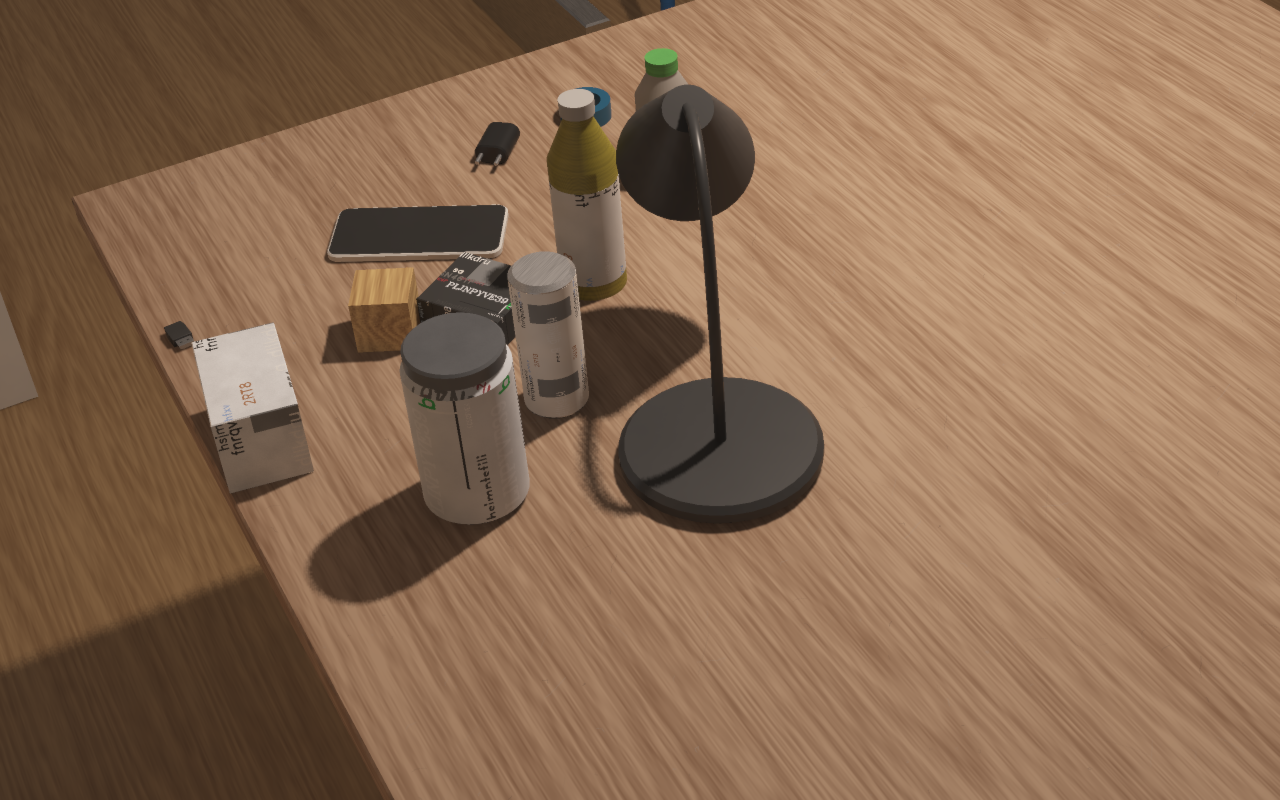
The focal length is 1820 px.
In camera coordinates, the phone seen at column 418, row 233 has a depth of 167 centimeters.
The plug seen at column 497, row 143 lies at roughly 175 centimeters from the camera.
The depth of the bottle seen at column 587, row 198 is 152 centimeters.
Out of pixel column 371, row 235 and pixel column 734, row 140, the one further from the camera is pixel column 371, row 235.
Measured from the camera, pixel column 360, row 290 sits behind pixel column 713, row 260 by 21 centimeters.
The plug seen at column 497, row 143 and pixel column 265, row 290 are 28 centimeters apart.
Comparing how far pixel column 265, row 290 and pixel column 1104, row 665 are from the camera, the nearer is pixel column 1104, row 665.
